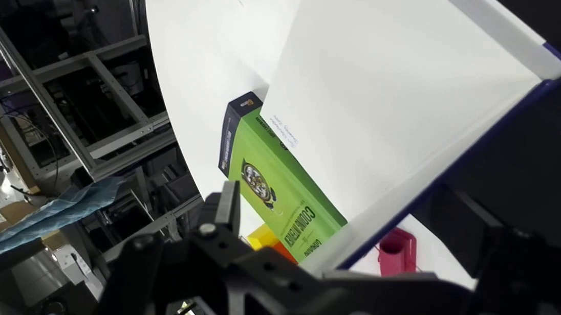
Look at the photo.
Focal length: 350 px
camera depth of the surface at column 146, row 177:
3.46 meters.
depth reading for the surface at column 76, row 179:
2.02 meters.
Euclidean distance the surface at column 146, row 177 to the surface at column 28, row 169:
1.56 meters.
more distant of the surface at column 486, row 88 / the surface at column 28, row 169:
The surface at column 28, row 169.
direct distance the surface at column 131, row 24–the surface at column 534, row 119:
2.95 meters.
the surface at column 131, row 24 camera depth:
2.67 meters.
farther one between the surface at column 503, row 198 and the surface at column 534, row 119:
The surface at column 503, row 198.
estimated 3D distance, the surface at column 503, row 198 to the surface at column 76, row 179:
2.21 meters.
